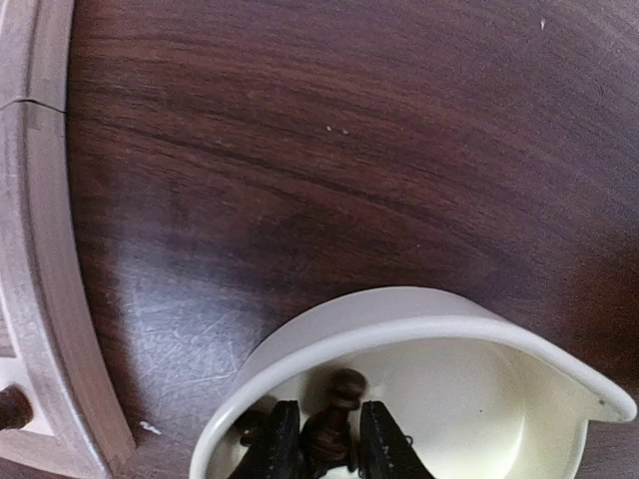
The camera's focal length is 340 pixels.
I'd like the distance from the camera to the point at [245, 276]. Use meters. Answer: 0.106
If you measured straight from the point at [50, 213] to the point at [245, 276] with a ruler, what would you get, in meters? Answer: 0.074
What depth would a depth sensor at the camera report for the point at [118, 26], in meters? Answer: 0.099
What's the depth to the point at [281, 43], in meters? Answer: 0.102
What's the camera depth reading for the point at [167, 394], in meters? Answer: 0.109
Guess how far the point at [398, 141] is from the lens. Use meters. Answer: 0.105
